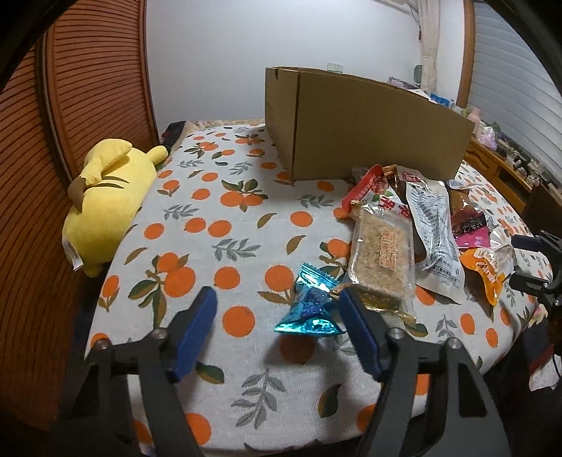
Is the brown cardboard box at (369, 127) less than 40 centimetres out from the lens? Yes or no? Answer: Yes
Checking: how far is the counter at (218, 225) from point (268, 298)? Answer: About 8.4 centimetres, straight-line.
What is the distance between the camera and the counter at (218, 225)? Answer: Estimated at 18.7 centimetres.
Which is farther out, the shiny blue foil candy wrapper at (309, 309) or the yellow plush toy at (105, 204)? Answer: The yellow plush toy sits farther back.
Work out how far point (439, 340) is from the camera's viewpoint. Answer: Roughly 11.1 centimetres from the viewpoint.
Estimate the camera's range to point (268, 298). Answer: Point (268, 298) sits about 13.9 centimetres away.
